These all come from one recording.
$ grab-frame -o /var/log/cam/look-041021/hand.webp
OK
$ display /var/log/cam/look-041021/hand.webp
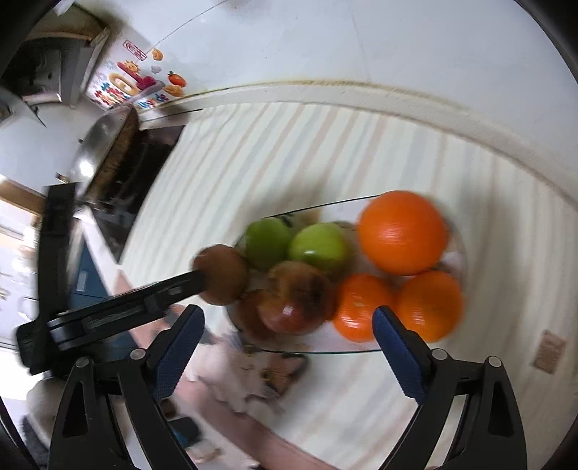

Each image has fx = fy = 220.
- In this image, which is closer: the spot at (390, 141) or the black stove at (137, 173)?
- the spot at (390, 141)
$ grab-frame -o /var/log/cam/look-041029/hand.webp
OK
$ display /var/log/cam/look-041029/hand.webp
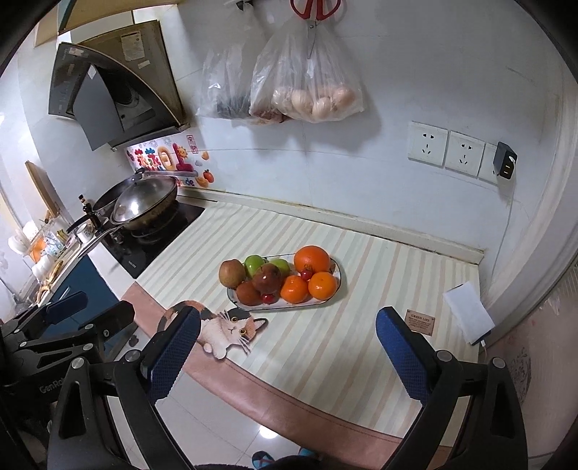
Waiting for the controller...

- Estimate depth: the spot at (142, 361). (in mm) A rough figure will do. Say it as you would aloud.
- sixty-seven millimetres
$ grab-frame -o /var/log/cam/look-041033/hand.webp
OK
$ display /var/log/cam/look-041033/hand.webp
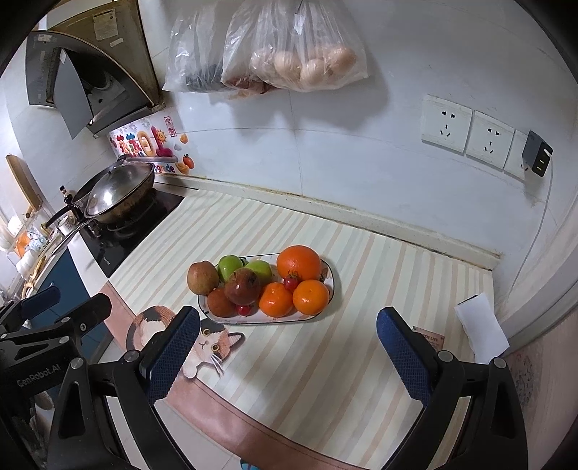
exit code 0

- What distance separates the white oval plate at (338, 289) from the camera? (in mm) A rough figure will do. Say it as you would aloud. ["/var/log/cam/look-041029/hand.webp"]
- four hundred ninety-eight millimetres
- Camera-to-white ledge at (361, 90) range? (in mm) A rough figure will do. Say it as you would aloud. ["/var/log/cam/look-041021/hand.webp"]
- two hundred fifty-five millimetres
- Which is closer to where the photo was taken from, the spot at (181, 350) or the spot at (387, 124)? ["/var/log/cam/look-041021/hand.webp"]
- the spot at (181, 350)
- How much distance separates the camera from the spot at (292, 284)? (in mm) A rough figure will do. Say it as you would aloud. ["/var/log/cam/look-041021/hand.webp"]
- one hundred sixty-eight millimetres
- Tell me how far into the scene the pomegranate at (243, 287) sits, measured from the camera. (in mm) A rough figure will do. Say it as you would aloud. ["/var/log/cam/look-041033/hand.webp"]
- three hundred sixty-six millimetres
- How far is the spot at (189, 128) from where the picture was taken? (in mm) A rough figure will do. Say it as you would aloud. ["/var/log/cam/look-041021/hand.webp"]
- four hundred seventy-two millimetres
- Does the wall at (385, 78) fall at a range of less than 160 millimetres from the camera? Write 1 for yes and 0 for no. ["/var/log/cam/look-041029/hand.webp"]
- 0
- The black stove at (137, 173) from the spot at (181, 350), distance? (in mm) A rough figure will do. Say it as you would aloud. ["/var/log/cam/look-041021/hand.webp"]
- five hundred sixty millimetres
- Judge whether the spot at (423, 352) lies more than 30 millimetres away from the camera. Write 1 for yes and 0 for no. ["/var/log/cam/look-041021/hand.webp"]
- 1
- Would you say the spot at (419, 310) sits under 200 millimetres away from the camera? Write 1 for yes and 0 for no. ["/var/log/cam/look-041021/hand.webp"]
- 1
